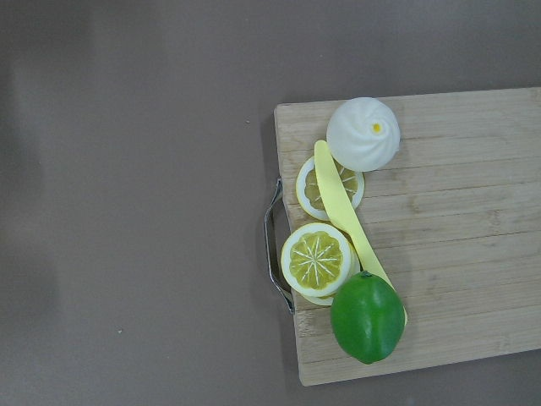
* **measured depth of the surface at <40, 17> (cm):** 32.7
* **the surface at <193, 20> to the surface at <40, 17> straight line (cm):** 12.7
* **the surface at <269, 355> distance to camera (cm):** 34.2
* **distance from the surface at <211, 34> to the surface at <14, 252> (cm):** 24.7
